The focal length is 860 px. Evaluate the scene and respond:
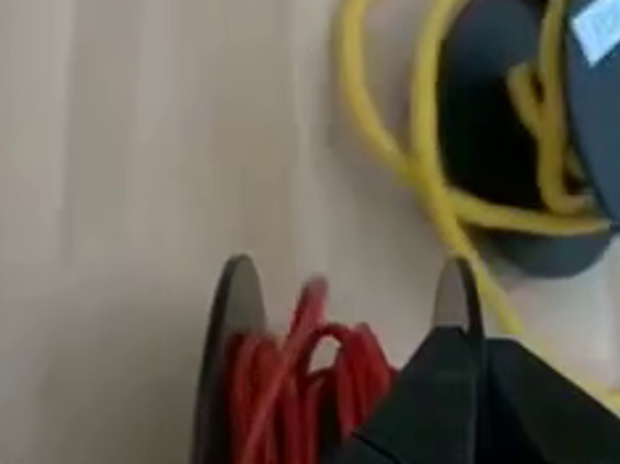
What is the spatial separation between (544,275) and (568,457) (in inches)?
5.08

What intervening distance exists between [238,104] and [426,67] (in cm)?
3.7

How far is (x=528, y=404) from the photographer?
0.269 ft

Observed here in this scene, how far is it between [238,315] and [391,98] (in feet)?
0.209

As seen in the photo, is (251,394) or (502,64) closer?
(251,394)

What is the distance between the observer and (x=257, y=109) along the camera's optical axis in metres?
0.168

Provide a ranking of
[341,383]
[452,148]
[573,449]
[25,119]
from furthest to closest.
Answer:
[452,148] → [25,119] → [341,383] → [573,449]

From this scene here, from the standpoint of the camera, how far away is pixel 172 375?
0.494 ft

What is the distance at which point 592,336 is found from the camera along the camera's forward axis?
20.2 centimetres

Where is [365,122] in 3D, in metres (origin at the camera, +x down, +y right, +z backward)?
(-0.022, 0.011, -0.169)

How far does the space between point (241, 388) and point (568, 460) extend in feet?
0.211

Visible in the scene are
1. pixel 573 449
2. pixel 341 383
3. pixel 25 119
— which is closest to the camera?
pixel 573 449

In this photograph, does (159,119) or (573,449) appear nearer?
(573,449)

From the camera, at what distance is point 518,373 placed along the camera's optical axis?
9.0cm

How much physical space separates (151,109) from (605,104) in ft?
0.270

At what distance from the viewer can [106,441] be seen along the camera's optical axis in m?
0.143

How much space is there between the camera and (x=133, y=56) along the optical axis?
0.516 ft

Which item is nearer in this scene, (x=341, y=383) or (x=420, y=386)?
(x=420, y=386)

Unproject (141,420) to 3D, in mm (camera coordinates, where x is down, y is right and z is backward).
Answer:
(32, -28, -147)

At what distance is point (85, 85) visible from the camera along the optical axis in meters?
0.152

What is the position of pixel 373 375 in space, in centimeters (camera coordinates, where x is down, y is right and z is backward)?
(2.1, 1.0, -12.4)

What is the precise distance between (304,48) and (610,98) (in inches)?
2.44

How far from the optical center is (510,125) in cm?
18.1
